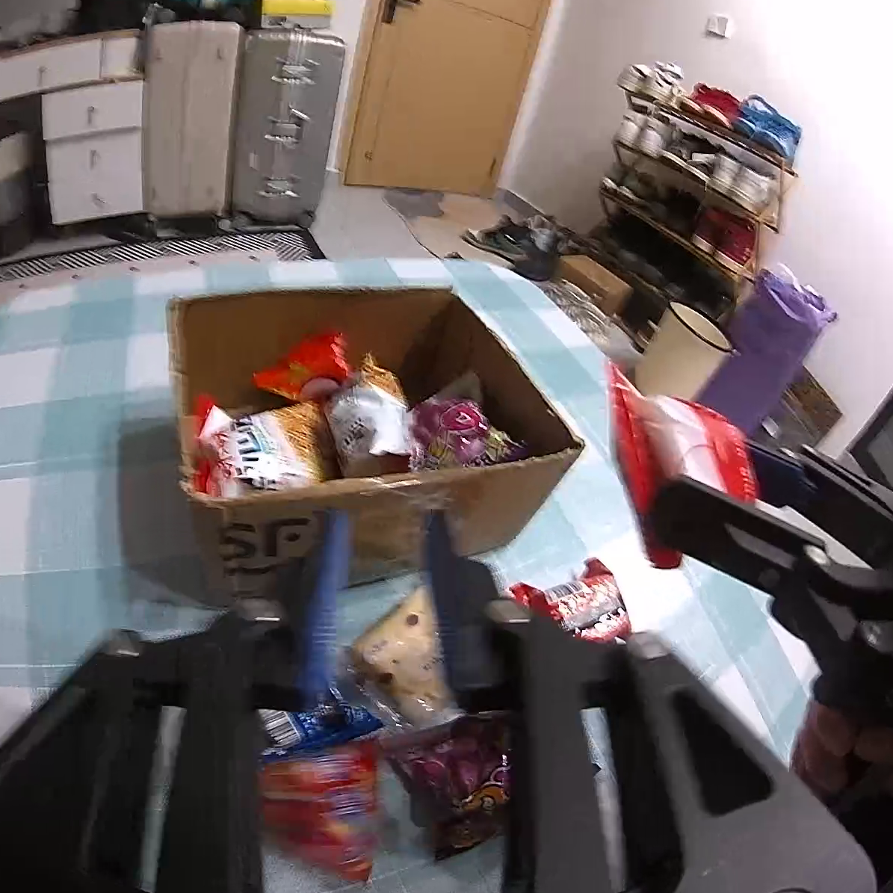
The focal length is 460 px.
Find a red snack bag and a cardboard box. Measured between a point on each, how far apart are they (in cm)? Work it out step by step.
Red snack bag: at (314, 368), depth: about 30.0 cm
Cardboard box: at (581, 270), depth: about 144.9 cm
Offset across the image: about 85.2 cm
Depth offset = 144.9 - 30.0 = 114.9 cm
Total distance = sqrt(offset across the image^2 + depth offset^2) = sqrt(85.2^2 + 114.9^2) = 143.0 cm
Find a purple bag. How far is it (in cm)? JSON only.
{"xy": [776, 327], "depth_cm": 97.0}
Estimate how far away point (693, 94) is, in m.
1.042
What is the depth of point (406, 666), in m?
0.211
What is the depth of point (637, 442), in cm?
11.8
